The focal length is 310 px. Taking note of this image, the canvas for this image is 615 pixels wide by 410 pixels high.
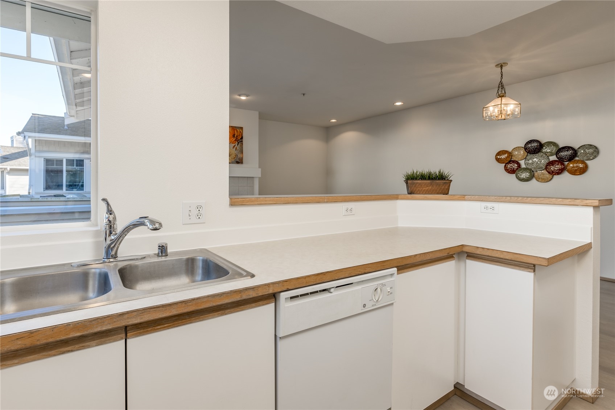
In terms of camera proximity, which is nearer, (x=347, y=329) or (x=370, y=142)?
(x=347, y=329)

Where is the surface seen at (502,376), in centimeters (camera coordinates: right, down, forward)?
(92, 81, 146)

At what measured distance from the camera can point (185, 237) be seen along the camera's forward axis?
4.61 ft

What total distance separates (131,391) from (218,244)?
2.56 feet

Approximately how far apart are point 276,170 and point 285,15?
4477mm

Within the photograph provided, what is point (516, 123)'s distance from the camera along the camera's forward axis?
14.5 feet

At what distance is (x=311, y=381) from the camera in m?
1.04

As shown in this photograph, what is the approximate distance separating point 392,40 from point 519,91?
3.45 m

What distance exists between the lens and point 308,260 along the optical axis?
1.23m

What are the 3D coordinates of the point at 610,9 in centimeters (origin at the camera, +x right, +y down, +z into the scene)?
(246, -158, 253)

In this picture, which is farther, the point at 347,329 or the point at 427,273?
the point at 427,273

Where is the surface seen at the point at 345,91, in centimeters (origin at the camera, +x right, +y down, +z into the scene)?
(58, -174, 480)

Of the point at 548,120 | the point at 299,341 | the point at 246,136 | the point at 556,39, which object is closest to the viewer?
the point at 299,341

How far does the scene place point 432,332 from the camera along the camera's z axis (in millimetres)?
1482

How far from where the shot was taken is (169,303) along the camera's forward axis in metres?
0.79

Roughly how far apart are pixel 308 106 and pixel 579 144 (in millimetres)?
3931

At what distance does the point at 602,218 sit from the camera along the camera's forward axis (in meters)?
3.84

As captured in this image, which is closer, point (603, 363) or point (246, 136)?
point (603, 363)

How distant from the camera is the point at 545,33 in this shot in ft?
9.57

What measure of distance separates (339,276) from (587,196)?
4316 millimetres

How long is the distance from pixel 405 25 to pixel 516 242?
135 cm

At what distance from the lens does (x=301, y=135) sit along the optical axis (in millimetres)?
7320

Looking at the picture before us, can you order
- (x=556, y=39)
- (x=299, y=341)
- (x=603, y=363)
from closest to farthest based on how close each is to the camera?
(x=299, y=341) < (x=603, y=363) < (x=556, y=39)
